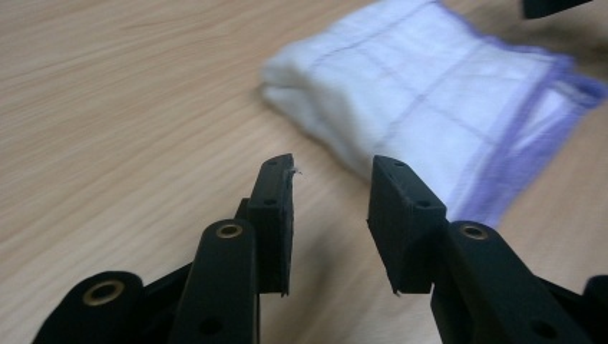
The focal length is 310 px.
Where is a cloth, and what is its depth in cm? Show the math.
Location: (407, 89)
Opposite edges: (310, 39), (550, 158)
Apparent size = sqrt((550 - 310)^2 + (158 - 39)^2) = 268 px
Real size: about 14.1 cm
Depth = focal length * real size / apparent size = 310 * 14.1 / 268 = 16.3 cm
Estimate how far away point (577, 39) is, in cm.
23.6
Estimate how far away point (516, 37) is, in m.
0.232
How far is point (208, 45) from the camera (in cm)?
19.9
